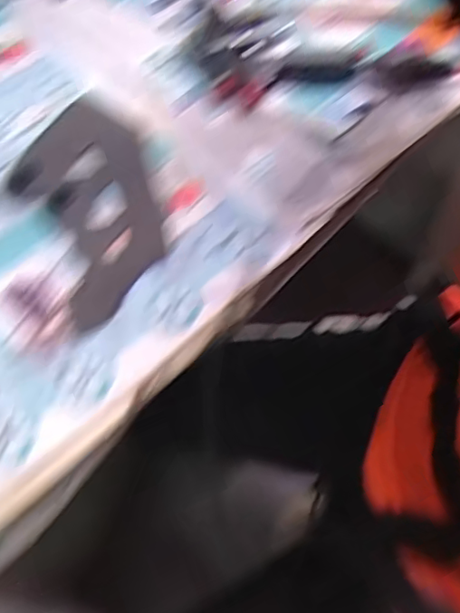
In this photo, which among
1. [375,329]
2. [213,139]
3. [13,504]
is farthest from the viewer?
[375,329]

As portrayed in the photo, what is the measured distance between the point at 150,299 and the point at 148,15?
324mm

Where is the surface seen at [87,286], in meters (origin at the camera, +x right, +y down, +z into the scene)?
(-0.110, -0.015, 0.462)

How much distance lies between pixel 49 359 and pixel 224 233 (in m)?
0.17

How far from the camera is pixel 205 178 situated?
504mm

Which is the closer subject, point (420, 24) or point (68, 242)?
point (68, 242)

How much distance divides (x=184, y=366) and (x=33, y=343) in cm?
11.2

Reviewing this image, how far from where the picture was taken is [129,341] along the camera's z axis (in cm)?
43.6

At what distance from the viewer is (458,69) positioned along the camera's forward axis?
0.55m

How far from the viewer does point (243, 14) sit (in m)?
0.58

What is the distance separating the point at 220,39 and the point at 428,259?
2.594 ft

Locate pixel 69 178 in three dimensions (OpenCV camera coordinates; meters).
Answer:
(-0.136, -0.108, 0.505)

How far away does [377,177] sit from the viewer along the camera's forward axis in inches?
20.28

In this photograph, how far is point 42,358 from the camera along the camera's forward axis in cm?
43.1

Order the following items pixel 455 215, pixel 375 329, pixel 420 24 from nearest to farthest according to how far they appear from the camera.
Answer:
pixel 420 24 < pixel 375 329 < pixel 455 215

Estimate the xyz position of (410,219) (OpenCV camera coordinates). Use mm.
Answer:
(344, -166, 1136)

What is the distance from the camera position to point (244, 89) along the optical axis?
1.777 feet

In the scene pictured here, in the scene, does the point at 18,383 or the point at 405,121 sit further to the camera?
the point at 405,121

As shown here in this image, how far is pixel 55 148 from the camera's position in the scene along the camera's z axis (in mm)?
508

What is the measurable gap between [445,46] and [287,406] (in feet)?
1.27

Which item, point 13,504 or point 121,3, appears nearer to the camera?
point 13,504

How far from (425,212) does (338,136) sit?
2.175ft

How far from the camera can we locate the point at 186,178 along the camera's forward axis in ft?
1.66
